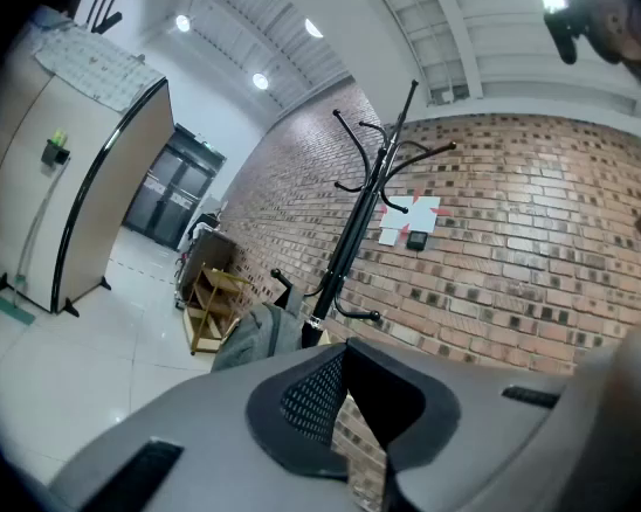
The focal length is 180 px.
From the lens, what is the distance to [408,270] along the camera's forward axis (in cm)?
71.1

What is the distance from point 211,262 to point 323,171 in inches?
60.26

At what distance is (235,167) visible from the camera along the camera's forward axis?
4804 mm

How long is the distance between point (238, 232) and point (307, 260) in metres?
1.688

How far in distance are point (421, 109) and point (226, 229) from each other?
316.7 cm

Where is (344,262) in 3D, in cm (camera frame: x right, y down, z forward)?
(5.4, 1.5, 39.3)

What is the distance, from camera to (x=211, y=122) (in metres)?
4.057

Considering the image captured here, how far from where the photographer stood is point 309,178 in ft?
5.470

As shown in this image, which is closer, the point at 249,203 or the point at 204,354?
the point at 204,354

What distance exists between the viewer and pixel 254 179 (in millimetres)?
3121

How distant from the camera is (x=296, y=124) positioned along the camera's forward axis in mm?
3174

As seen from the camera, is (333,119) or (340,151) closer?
(340,151)

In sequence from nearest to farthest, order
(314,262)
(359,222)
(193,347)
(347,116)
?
(359,222) < (314,262) < (193,347) < (347,116)

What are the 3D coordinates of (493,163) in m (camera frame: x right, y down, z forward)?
(0.845, -0.479, 0.577)

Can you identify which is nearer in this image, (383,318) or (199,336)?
(383,318)

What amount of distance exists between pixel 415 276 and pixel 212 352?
1.741 meters

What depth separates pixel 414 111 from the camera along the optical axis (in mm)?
1044

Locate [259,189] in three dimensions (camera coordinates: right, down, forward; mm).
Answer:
(-952, -1006, 2587)

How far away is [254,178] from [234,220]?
0.957m

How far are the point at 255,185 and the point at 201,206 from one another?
2.436m

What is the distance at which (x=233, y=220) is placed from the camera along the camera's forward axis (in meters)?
2.867

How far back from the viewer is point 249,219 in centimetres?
230.2

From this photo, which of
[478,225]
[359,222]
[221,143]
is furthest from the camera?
[221,143]
